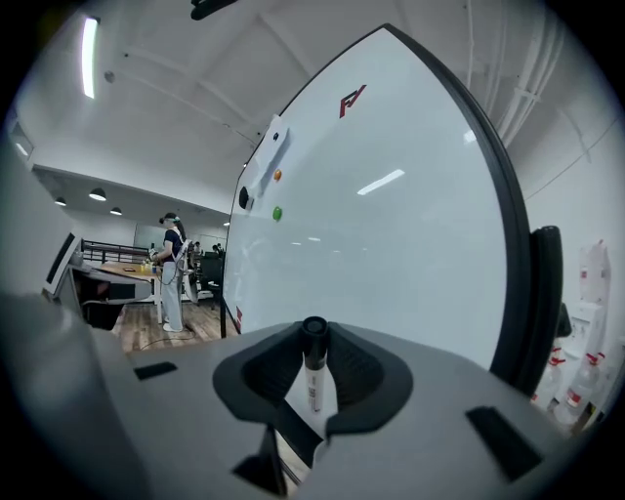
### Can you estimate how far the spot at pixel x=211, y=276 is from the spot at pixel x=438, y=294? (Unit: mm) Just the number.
3981

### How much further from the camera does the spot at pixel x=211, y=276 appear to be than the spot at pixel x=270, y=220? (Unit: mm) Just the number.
2717

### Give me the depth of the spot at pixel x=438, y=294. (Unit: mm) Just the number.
90

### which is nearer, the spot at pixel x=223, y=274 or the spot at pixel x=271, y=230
spot at pixel x=271, y=230

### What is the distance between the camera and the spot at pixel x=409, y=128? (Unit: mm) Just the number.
112

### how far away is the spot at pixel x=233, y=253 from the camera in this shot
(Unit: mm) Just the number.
702

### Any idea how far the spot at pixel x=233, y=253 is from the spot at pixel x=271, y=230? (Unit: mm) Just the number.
489

